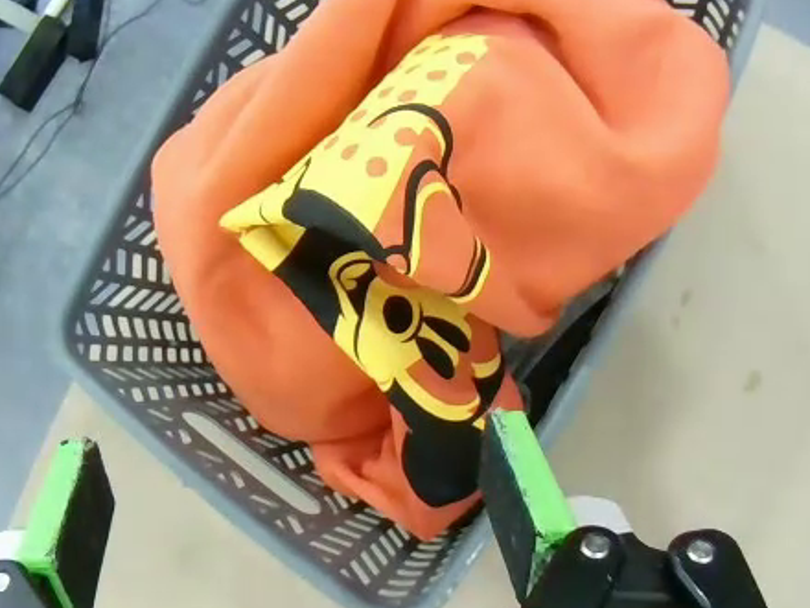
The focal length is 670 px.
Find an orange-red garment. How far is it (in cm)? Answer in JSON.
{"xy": [582, 107], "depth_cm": 19.1}
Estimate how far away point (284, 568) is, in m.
0.383
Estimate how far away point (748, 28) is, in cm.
20.6
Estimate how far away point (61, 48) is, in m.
1.762
